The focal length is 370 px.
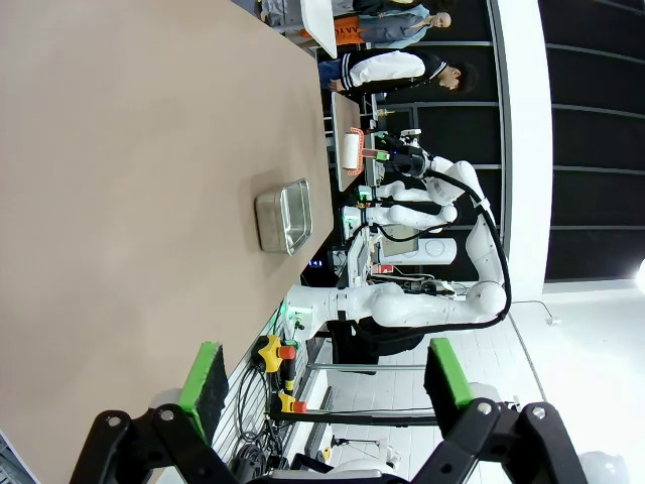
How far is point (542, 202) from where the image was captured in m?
3.764

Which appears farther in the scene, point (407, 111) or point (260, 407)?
point (407, 111)

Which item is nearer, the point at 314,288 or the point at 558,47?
the point at 314,288

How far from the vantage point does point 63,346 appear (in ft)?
0.794

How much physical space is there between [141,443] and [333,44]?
5.547 feet

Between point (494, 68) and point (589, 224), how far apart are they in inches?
88.76

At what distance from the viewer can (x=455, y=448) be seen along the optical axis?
86 mm

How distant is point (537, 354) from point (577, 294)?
1468mm

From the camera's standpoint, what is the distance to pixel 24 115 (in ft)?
0.661

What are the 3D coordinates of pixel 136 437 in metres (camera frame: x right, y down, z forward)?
(-0.056, 0.057, 0.091)

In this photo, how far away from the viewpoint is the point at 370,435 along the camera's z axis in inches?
98.90

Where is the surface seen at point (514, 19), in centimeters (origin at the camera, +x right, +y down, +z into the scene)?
(221.1, -260.7, 320.1)

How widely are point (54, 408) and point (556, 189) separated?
15.437 feet

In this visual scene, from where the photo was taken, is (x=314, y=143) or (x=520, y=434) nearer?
(x=520, y=434)

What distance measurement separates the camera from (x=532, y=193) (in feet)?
12.371

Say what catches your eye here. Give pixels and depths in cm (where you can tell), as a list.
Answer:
- steel pan (284, 214)
- table (132, 182): 33.7 cm

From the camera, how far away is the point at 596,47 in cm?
297.7

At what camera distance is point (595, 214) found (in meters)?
3.656
